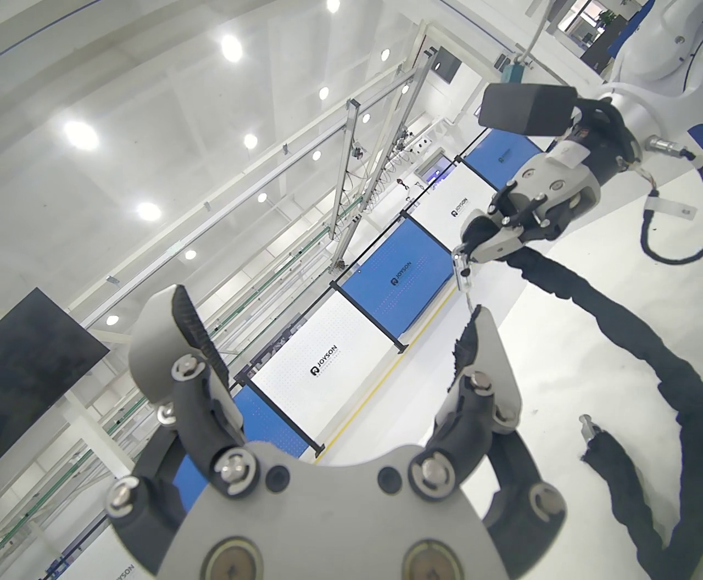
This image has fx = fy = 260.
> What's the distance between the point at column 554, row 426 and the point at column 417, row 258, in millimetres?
2724 mm
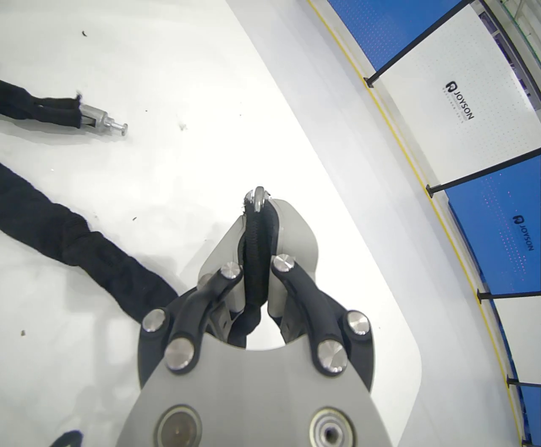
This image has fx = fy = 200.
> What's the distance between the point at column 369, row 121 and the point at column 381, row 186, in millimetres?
739 mm
